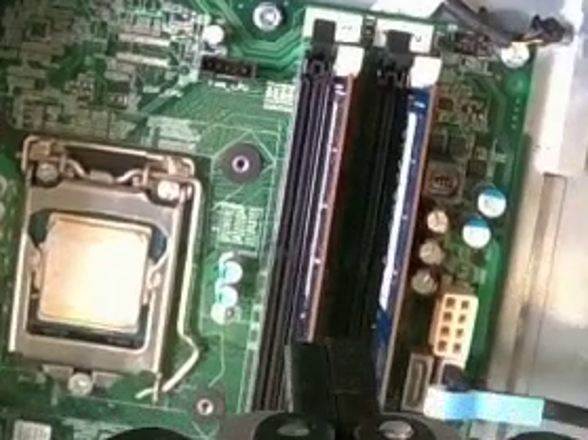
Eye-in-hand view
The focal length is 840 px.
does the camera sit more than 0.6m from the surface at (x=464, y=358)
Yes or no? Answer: no
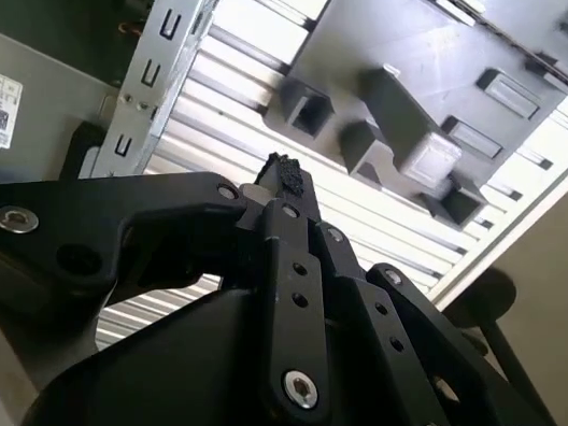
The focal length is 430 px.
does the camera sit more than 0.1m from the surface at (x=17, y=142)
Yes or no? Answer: yes
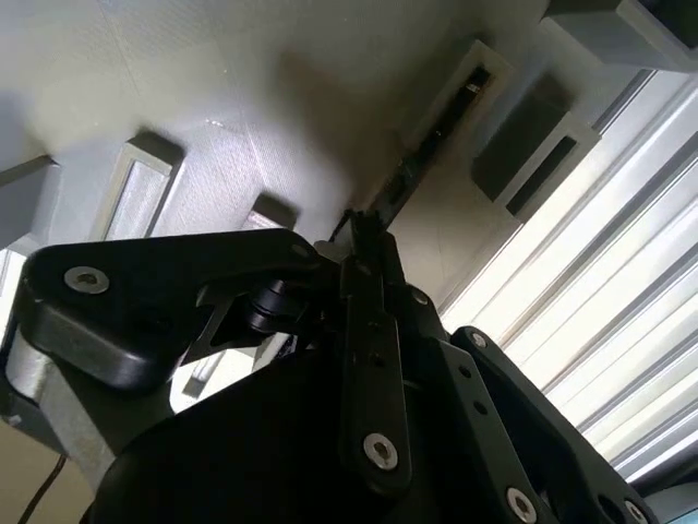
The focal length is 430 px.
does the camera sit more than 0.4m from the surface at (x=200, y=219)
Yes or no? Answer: no
